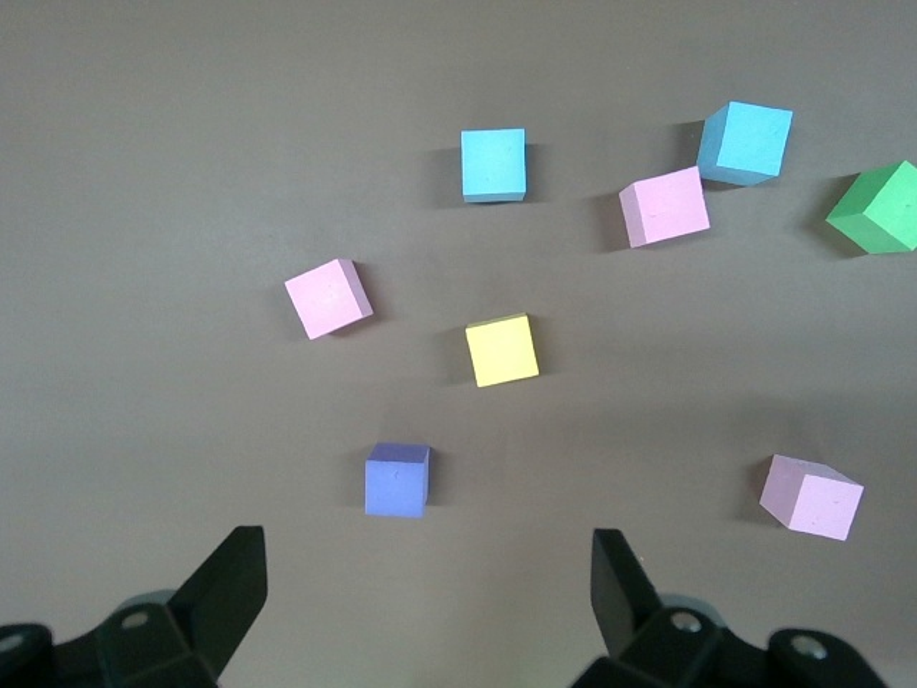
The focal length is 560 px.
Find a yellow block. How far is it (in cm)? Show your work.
Position in the image: (502, 344)
Edge pixels: (495, 320), (508, 381)
Span in the image = sqrt((508 - 495)**2 + (381 - 320)**2) = 62 px
Physical span ~ 6.1 cm
Distance from the camera = focal length * physical span / span in the image = 560 * 6.1 / 62 = 55.1 cm
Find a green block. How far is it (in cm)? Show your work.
Position in the image: (877, 211)
Edge pixels: (871, 171), (871, 252)
Span in the image = 252 - 171 = 81 px
Physical span ~ 8.1 cm
Distance from the camera = focal length * physical span / span in the image = 560 * 8.1 / 81 = 56.0 cm
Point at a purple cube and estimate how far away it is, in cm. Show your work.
Position in the image: (396, 466)
Edge pixels: (395, 516), (398, 445)
Span in the image = sqrt((398 - 395)**2 + (516 - 445)**2) = 71 px
Physical span ~ 7.6 cm
Distance from the camera = focal length * physical span / span in the image = 560 * 7.6 / 71 = 59.9 cm
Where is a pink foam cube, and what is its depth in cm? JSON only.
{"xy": [807, 495], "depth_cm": 55.3}
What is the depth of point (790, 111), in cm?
52.9
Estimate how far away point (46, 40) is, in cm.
58.8
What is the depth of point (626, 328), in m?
0.603
